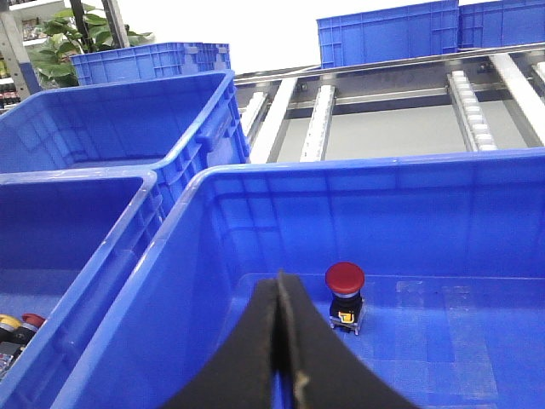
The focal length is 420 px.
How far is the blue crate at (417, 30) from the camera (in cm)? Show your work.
Real span ~ 37.9 cm
Opposite edges: (320, 42), (457, 25)
Span in pixels = sqrt((457 - 320)**2 + (42 - 25)**2) = 138 px
Distance = focal length * real span / span in pixels = 420 * 37.9 / 138 = 115.3 cm
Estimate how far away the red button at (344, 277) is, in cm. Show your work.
Real span ~ 3.7 cm
Opposite edges: (325, 277), (364, 277)
Span in pixels = 364 - 325 = 39 px
Distance = focal length * real span / span in pixels = 420 * 3.7 / 39 = 39.8 cm
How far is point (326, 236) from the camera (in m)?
0.464
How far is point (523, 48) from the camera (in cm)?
89.2
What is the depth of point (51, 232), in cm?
55.5
